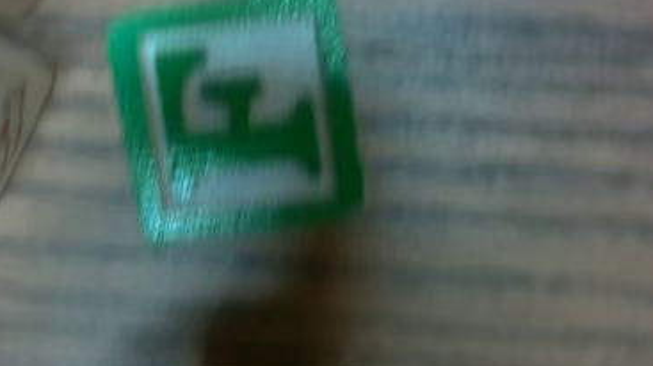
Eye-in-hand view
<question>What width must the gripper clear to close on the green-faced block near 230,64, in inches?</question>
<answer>1.1 in</answer>
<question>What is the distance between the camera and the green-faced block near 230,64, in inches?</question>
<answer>2.8 in</answer>
